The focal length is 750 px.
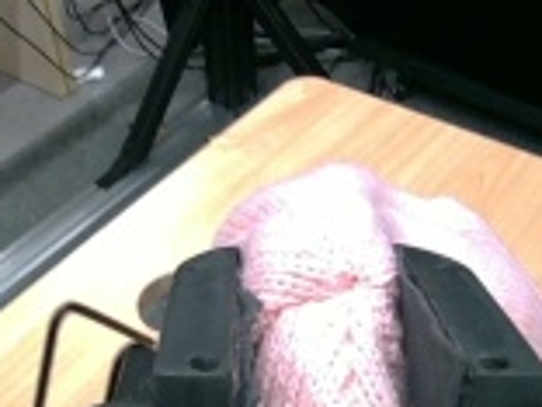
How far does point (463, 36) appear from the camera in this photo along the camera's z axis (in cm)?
147.0

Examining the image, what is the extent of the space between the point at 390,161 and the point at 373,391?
1.523ft

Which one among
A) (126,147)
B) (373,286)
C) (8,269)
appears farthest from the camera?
(126,147)

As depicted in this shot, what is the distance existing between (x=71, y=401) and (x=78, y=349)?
1.42 inches

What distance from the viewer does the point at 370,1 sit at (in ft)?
5.145

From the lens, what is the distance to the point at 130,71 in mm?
1751

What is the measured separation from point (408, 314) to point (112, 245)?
1.350 feet

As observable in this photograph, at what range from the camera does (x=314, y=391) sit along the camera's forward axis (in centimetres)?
8.7

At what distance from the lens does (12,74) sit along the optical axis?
5.740ft

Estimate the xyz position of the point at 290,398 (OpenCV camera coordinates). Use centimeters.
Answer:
(0.2, 2.3, 8.8)

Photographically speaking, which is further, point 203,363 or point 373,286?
point 373,286

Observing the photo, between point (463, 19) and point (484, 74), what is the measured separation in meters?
0.116

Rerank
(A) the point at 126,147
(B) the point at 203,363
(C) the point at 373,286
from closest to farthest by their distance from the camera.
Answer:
(B) the point at 203,363 → (C) the point at 373,286 → (A) the point at 126,147

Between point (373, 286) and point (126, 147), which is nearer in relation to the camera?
point (373, 286)

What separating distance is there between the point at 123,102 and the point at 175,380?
1.628 m

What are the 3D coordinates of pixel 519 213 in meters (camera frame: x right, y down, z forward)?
(0.161, 0.008, 0.497)

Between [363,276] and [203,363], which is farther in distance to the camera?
[363,276]

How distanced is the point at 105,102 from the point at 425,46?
684 mm

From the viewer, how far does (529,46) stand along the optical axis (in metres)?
1.391

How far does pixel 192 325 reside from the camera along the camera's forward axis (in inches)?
3.35

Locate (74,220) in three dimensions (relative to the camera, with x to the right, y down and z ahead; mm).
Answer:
(-363, 33, 1378)

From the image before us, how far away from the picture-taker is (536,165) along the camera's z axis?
1.758 feet

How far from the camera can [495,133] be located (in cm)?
155.9
